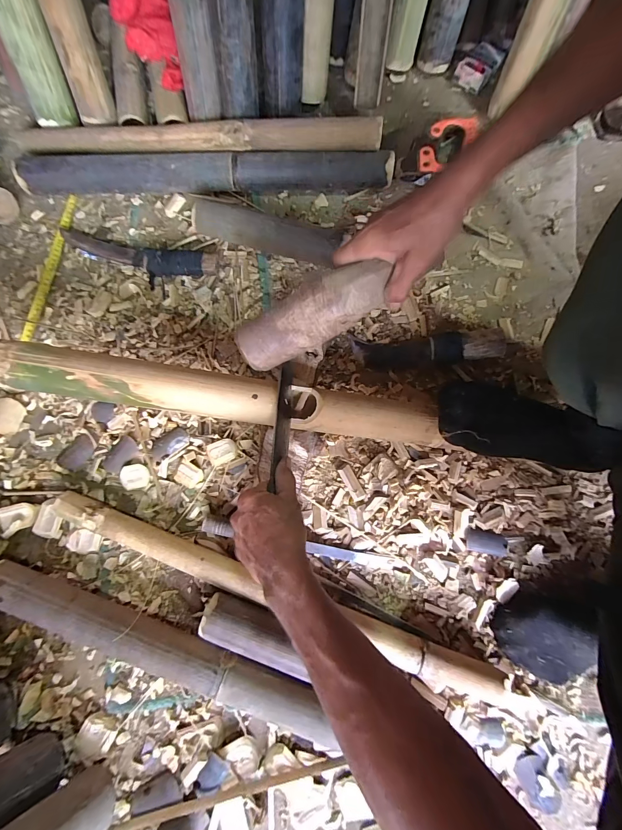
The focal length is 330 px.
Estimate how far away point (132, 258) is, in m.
0.561
